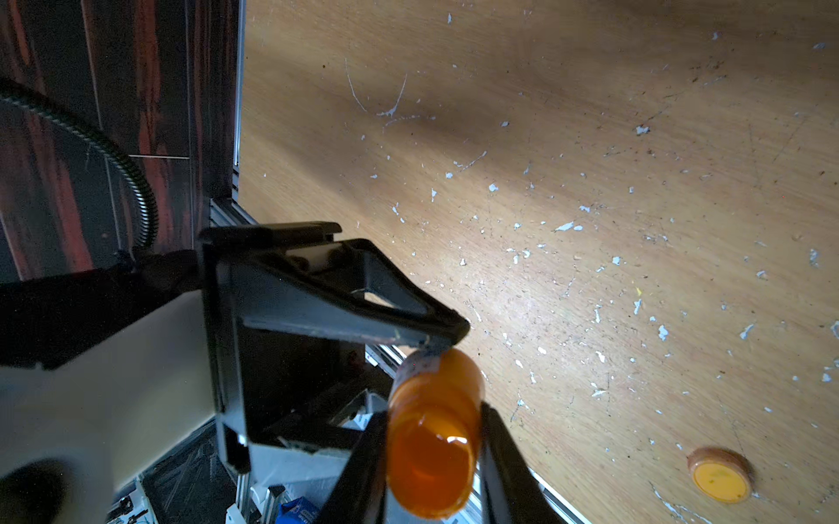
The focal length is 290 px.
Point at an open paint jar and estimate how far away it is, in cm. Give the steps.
Location: (431, 435)
Edges: (387, 431), (481, 436)
Size in the image = sqrt((481 - 387)^2 + (436 - 431)^2) = 94 px
Actual size: about 2.5 cm
Depth = focal length * actual size / size in the image = 290 * 2.5 / 94 = 7.7 cm
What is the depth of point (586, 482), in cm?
28.5
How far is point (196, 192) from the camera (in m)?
0.603
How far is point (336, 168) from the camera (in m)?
0.390
